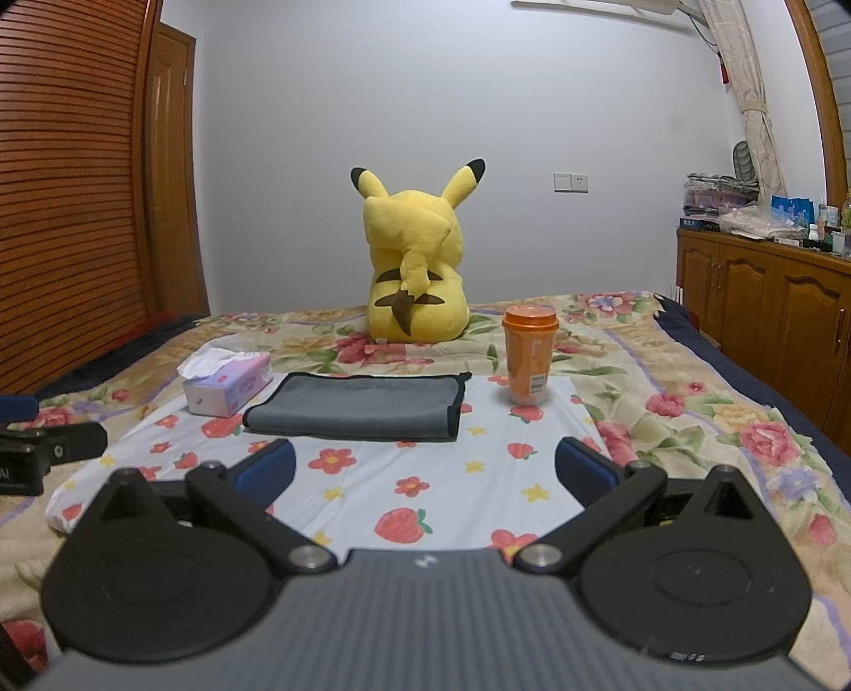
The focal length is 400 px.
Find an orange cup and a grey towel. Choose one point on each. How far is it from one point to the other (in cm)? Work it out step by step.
Orange cup: at (530, 327), depth: about 51.2 cm
Grey towel: at (359, 409), depth: about 53.4 cm
Gap across the image: about 25.6 cm
Depth gap = 53.4 - 51.2 = 2.2 cm
Straight-line distance = sqrt(gap across the image^2 + depth gap^2) = sqrt(25.6^2 + 2.2^2) = 25.7 cm
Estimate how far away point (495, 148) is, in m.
1.640
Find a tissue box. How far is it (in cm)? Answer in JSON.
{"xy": [219, 394], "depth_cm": 53.4}
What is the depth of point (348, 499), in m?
0.374
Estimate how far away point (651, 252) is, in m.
1.712
